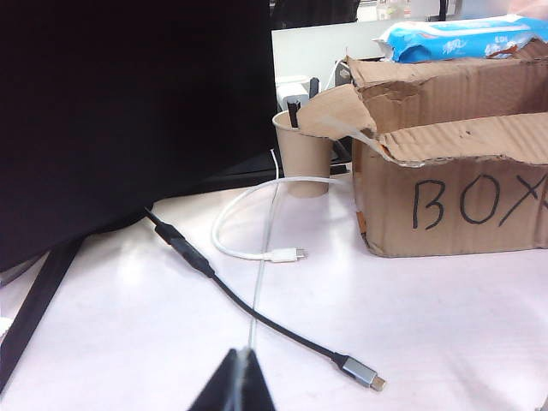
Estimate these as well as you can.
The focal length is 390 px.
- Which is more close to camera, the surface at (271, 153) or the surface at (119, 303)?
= surface at (119, 303)
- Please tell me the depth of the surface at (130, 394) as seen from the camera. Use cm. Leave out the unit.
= 26.1
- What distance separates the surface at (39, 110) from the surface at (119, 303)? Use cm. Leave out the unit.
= 16.9
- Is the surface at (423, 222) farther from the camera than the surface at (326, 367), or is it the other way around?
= surface at (423, 222)
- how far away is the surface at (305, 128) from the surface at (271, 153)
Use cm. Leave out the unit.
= 23.4
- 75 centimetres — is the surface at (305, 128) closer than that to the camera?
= yes
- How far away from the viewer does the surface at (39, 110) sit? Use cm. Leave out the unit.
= 30.4
